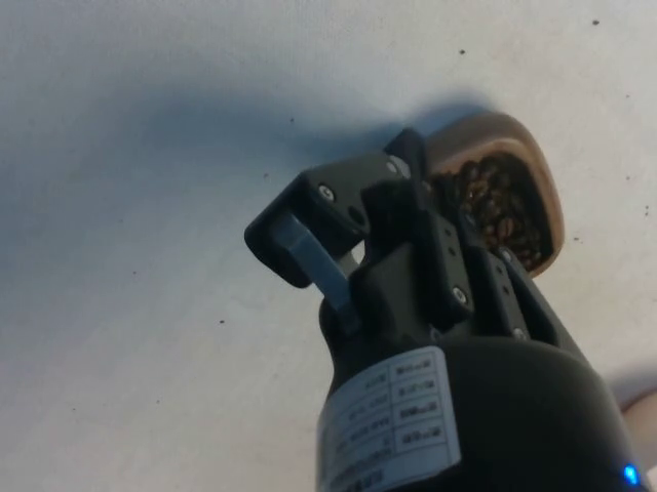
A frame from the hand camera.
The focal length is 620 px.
Q1. How far off is the spot at pixel (93, 378) from whoever took this picture?
A1. Somewhere near 33.9 cm.

Q2. How far off is the spot at pixel (517, 40) from whoever took this picture?
A2. Somewhere near 24.6 cm.

Q3. How far off is the spot at pixel (24, 282) from whoever took this picture?
A3. Somewhere near 28.8 cm.

Q4. How far off is the spot at pixel (622, 59) from whoever took this picture?
A4. Somewhere near 25.9 cm.

Q5. How far off is the spot at pixel (252, 199) from whoever took this picture?
A5. Somewhere near 27.7 cm.

